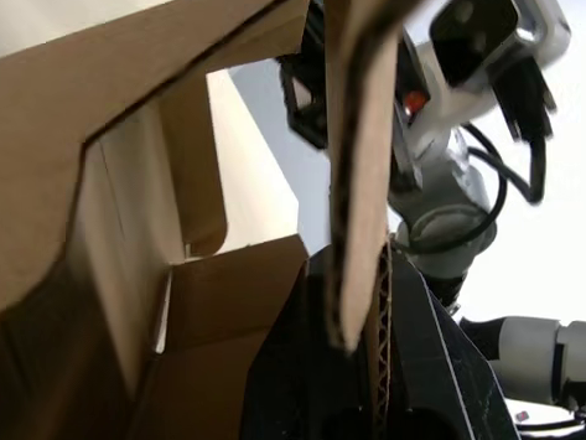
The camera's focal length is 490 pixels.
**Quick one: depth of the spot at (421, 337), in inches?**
2.6 inches.

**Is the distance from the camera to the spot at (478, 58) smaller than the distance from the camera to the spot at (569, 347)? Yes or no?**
Yes.

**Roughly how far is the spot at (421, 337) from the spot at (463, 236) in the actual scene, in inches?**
10.1 inches.

